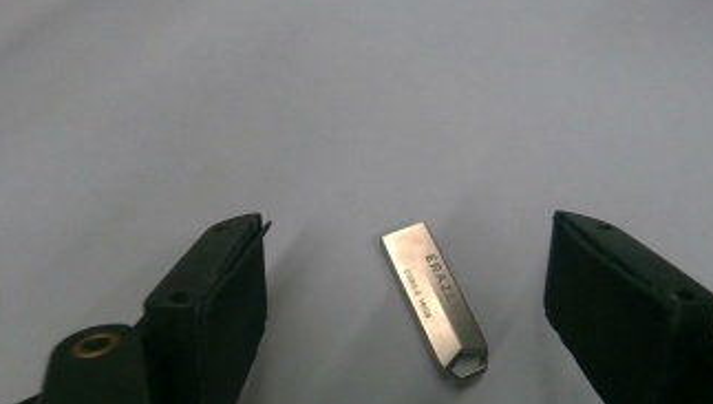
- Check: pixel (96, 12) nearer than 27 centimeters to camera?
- yes
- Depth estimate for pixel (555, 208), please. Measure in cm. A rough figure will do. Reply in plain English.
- Roughly 13 centimeters.
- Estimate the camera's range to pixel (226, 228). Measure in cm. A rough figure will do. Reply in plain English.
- Looks like 9 centimeters.
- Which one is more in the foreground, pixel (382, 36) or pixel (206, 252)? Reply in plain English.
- Looks like pixel (206, 252).
